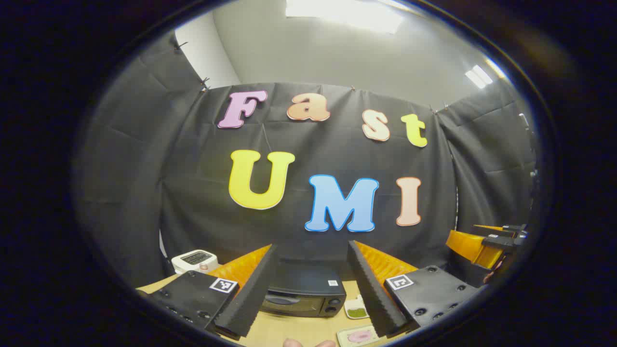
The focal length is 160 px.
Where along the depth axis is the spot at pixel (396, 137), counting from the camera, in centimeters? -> Around 82.4 centimeters
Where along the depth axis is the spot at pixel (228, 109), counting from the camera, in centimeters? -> Around 86.6 centimeters
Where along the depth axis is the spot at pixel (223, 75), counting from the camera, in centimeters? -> Around 159.0 centimeters
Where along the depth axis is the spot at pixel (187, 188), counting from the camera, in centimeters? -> Around 71.8 centimeters
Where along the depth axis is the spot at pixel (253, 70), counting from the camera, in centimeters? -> Around 189.3 centimeters
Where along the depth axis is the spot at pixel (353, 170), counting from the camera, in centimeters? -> Around 78.5 centimeters
